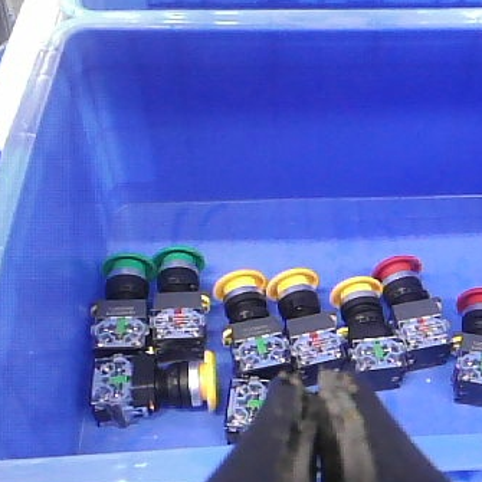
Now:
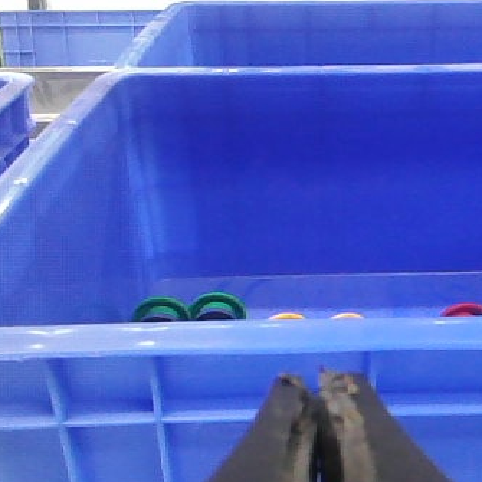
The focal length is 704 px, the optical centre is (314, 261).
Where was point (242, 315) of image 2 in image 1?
[202, 264]
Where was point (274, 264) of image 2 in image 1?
[229, 191]
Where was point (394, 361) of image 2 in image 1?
hidden
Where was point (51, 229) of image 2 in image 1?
[28, 263]
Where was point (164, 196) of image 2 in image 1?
[120, 136]
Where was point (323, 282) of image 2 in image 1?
[275, 209]
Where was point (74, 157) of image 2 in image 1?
[37, 170]
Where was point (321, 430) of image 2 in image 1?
on the gripper
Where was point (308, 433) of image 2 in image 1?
on the gripper
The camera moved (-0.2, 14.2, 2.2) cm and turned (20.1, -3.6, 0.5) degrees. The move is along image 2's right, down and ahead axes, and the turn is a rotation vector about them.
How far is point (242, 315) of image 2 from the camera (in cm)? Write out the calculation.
Same point in image 1: (202, 264)
Lens distortion: small
Corrected for the turn = (202, 264) rotated by (-20.1, 3.6, -0.5) degrees = (243, 522)
Disparity in y = 522 − 315 = 207 px
Pixels from centre = 522 − 261 = 261 px
Depth = (focal length × move down − pixels from centre × move ahead) ÷ disparity = (704 × 14.2 − 261 × 2.2) ÷ 207 = (9996.8 − 574.2) ÷ 207 = 9422.6 ÷ 207 = 45.5 cm
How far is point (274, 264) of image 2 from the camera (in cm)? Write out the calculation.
Same point in image 1: (229, 191)
Lens distortion: small
Corrected for the turn = (229, 191) rotated by (-20.1, 3.6, -0.5) degrees = (273, 442)
Disparity in y = 442 − 264 = 178 px
Pixels from centre = 442 − 261 = 181 px
Depth = (focal length × move down − pixels from centre × move ahead) ÷ disparity = (704 × 14.2 − 181 × 2.2) ÷ 178 = (9996.8 − 398.2) ÷ 178 = 9598.6 ÷ 178 = 53.9 cm
